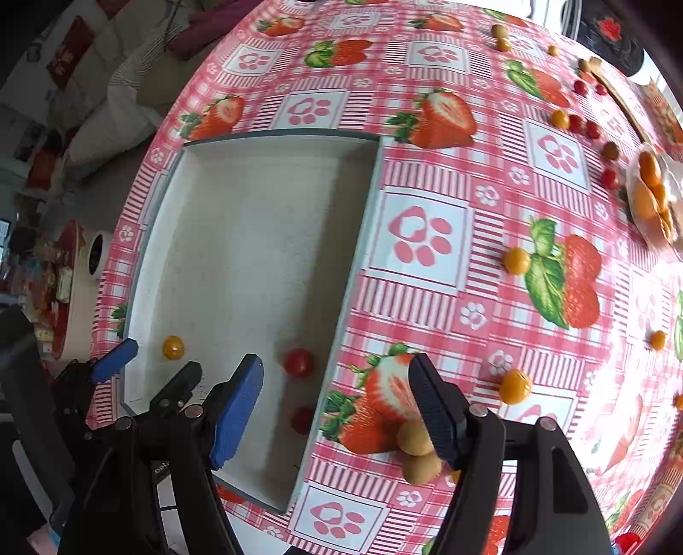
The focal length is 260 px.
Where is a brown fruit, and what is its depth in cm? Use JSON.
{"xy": [423, 469], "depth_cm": 13.5}
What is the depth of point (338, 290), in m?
0.184
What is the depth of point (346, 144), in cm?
18.0
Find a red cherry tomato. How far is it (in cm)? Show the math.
Position in the image: (297, 361)
Endpoints: (284, 362), (313, 362)
Size in the image = 313 - 284 = 29 px
True size ≈ 2.0 cm
Depth = focal length · true size / size in the image = 260 · 2.0 / 29 = 17.9 cm
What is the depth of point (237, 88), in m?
0.252
